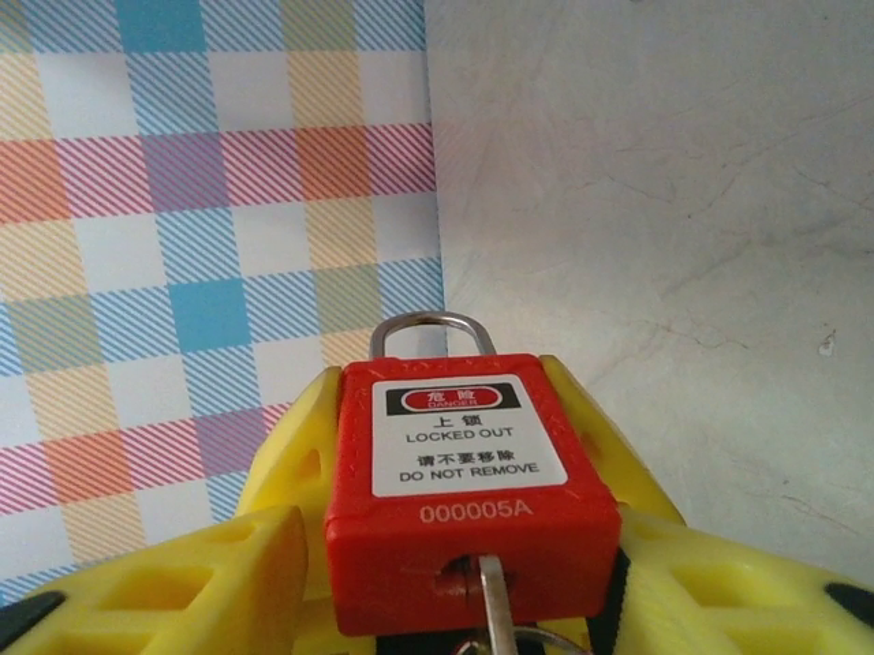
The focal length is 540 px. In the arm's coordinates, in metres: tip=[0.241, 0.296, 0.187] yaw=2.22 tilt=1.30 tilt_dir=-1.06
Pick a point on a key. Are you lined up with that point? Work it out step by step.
Key: at (495, 606)
Where the gripper would land if lowered straight down: right of the picture
Error right in the picture ≈ 0.026 m (as if seen from straight overhead; perspective puts the point's pixel left of the landing spot)
Error up in the picture ≈ 0.010 m
Picture right, in the arm's axes = (cos(yaw), sin(yaw)) = (cos(2.22), sin(2.22)) = (-0.605, 0.797)
Picture up, in the arm's axes = (-sin(yaw), cos(yaw)) = (-0.797, -0.605)
Move = error right * picture right + error up * picture up = 0.026 * (-0.605, 0.797) + 0.010 * (-0.797, -0.605) = (-0.024, 0.015) m
Target = tip + move = (0.241, 0.296) + (-0.024, 0.015) = (0.217, 0.311) m
Length of the move = sqrt((-0.024)^2 + 0.015^2) = 0.028 m
Lined up (within 0.02 m)? 0.028 >= 0.02, so no
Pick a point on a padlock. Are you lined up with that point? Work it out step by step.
Padlock: at (467, 478)
Where the gripper would land if lowered straight down: right of the picture
Error right in the picture ≈ 0.015 m (as if seen from straight overhead; perspective puts the point's pixel left of the landing spot)
Error up in the picture ≈ 0.020 m
Picture right, in the arm's axes = (cos(yaw), sin(yaw)) = (cos(2.22), sin(2.22)) = (-0.605, 0.797)
Picture up, in the arm's axes = (-sin(yaw), cos(yaw)) = (-0.797, -0.605)
Move = error right * picture right + error up * picture up = 0.015 * (-0.605, 0.797) + 0.020 * (-0.797, -0.605) = (-0.025, 0.000) m
Target = tip + move = (0.241, 0.296) + (-0.025, 0.000) = (0.216, 0.296) m
Length of the move = sqrt((-0.025)^2 + 0.000^2) = 0.025 m
Lined up (within 0.02 m)? 0.025 >= 0.02, so no
